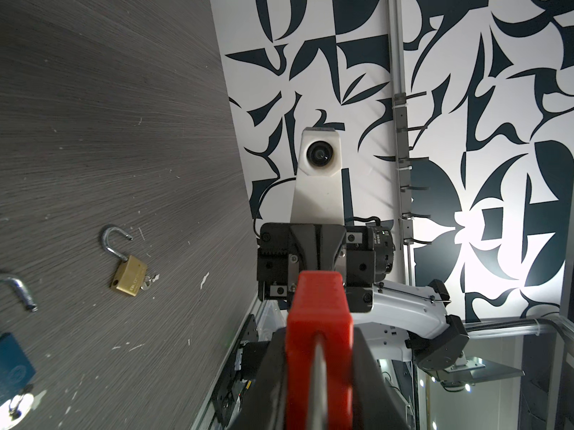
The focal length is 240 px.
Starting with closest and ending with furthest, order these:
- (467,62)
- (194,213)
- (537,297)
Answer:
1. (194,213)
2. (467,62)
3. (537,297)

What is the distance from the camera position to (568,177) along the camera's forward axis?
58.5 cm

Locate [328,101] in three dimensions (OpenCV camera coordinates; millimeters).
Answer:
(119, -296, 647)

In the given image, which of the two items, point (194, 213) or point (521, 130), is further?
point (521, 130)

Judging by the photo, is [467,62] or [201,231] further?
[467,62]

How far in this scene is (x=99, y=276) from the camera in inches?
10.41

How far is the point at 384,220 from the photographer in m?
0.708

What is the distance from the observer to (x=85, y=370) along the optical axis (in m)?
0.244

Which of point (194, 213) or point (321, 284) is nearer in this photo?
point (321, 284)

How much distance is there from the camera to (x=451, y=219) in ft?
2.193

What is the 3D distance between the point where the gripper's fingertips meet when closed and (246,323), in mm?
525

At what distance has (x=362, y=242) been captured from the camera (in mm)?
210

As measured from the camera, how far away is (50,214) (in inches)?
9.00

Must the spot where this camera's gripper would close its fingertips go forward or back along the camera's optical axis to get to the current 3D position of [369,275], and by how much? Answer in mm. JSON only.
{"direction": "forward", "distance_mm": 106}

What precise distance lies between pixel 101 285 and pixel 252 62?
0.605 meters

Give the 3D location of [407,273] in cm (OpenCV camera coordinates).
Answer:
(37.6, 17.0, 71.2)

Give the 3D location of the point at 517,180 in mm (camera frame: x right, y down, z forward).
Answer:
(660, -93, 610)

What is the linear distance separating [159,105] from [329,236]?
1.076ft

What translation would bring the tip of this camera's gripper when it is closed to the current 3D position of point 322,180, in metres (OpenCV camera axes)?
(0.020, -0.074, 0.102)

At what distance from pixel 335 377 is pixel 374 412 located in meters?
0.017

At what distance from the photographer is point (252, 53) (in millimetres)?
650

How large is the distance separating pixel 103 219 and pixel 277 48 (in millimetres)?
580

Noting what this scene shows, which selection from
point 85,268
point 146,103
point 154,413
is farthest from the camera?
point 146,103

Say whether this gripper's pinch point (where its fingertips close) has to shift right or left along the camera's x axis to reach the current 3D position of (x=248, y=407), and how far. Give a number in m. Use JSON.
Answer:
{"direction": "left", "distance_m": 0.020}

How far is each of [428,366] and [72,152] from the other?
53.3 cm

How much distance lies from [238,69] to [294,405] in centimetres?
74.2

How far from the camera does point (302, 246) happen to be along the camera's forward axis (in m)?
0.198
